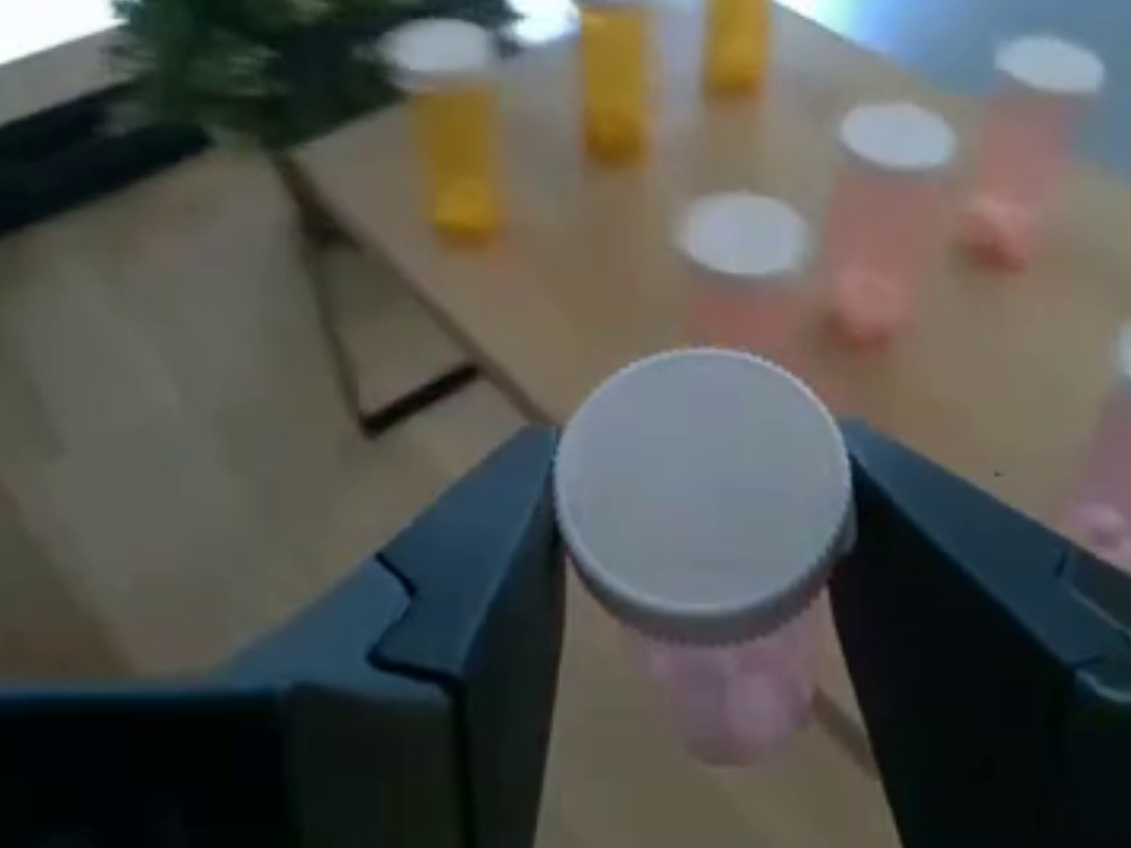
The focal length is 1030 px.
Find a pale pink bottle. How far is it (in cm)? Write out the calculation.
Position in the image: (703, 458)
Edges: (612, 612), (848, 468)
Size in pixels = √((848 − 612)² + (612 − 468)²) = 276 px
Actual size ≈ 2.4 cm
Distance = focal length × actual size ÷ size in pixels = 1030 × 2.4 ÷ 276 = 9.0 cm
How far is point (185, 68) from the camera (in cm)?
41.3
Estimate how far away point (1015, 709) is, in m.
0.065
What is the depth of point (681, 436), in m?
0.091
